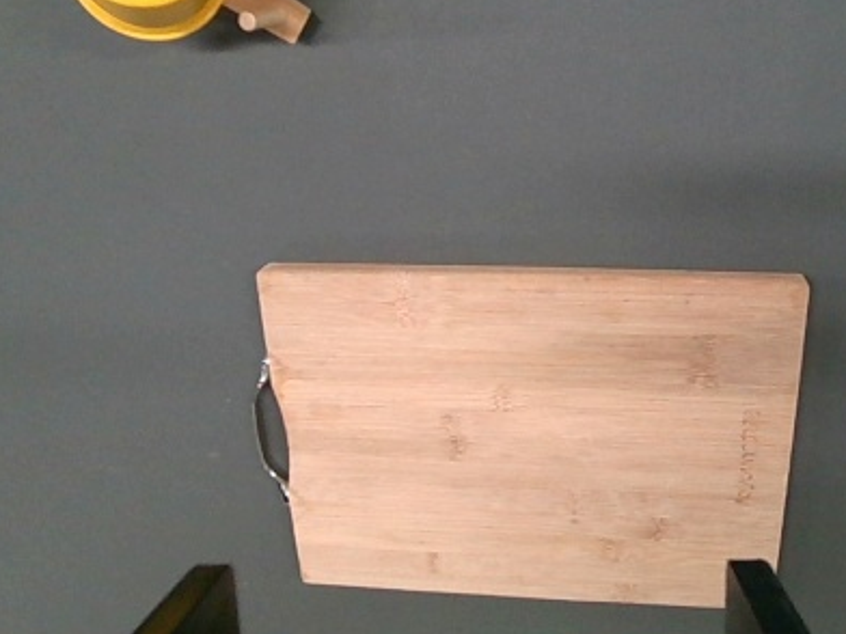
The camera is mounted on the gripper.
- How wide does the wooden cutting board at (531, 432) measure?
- Close to 32.8 centimeters.
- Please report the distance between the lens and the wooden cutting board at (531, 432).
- The wooden cutting board at (531, 432) sits about 53.3 centimeters away.
